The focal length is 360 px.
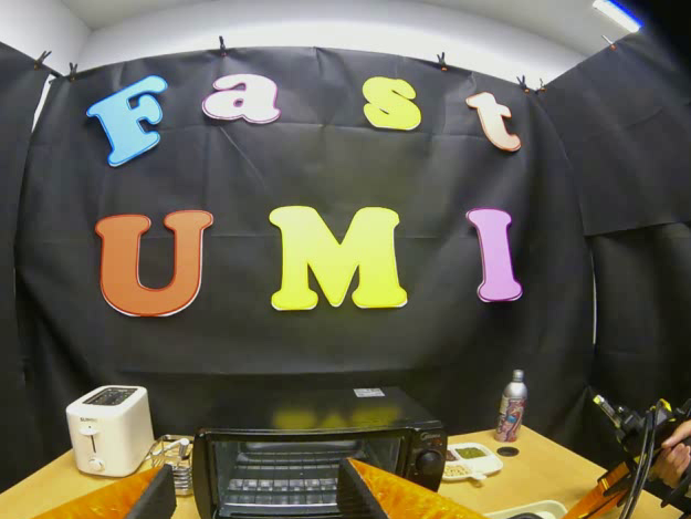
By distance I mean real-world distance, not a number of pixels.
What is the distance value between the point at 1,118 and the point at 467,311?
4.433 feet

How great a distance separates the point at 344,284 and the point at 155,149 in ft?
2.12

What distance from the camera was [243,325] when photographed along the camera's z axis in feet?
2.46

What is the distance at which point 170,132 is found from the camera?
2.773ft

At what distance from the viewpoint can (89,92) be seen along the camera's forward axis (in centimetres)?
79.5

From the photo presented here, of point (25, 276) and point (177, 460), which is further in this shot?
point (25, 276)

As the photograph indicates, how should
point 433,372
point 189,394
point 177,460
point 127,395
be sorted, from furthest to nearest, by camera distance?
1. point 433,372
2. point 189,394
3. point 127,395
4. point 177,460

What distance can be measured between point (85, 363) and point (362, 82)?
121.7cm

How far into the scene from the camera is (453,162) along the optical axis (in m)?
0.99

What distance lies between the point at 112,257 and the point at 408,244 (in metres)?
0.73

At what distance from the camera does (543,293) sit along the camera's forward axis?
0.92 metres

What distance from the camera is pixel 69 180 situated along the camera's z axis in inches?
28.22

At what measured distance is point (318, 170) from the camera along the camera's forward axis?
3.012ft

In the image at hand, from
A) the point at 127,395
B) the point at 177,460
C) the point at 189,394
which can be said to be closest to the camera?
the point at 177,460

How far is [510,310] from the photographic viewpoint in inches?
34.80

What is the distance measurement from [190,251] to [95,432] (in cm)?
50.6

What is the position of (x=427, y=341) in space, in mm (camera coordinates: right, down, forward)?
(203, 212, 817)

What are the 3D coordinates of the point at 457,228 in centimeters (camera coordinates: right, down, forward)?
(30.1, -10.1, 91.8)

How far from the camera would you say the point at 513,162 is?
1005mm

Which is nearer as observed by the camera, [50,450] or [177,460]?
[177,460]

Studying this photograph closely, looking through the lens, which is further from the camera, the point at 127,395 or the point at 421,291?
the point at 421,291

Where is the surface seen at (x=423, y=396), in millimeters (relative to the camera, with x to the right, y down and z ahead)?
(205, 360, 785)

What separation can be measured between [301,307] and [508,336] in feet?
1.85
